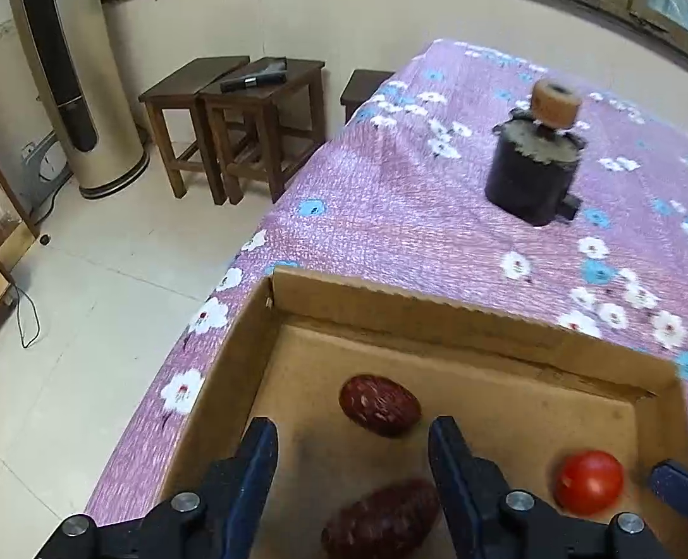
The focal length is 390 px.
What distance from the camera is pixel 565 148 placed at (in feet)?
0.711

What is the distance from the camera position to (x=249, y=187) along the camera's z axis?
148.1cm

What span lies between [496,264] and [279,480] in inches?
6.09

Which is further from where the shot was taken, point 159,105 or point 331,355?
point 159,105

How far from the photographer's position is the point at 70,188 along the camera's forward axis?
1.586 metres

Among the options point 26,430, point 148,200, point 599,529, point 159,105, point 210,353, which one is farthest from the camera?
point 148,200

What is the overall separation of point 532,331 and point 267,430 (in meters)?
0.108

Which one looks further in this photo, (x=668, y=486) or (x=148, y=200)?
(x=148, y=200)

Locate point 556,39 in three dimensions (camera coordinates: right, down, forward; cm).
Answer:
(61.1, -73.3, 86.6)

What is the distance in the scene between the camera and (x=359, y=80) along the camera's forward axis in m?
1.126

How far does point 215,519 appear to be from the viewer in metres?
0.068

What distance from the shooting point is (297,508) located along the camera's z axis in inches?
5.02

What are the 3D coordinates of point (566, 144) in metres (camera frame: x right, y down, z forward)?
(0.147, -0.095, 0.220)

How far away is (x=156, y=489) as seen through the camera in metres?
0.133

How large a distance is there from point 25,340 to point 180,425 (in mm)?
1394

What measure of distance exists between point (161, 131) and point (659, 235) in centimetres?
141.2

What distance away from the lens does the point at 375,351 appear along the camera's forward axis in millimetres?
171

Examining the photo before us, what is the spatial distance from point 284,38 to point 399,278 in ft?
4.363

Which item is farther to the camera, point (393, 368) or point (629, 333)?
point (629, 333)

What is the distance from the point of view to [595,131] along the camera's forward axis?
1.167 feet

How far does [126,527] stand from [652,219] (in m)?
0.393

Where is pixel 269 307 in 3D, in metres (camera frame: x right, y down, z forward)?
(-0.031, 0.011, 0.157)

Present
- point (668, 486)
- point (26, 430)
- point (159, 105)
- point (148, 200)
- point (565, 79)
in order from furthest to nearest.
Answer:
point (148, 200) → point (159, 105) → point (26, 430) → point (565, 79) → point (668, 486)
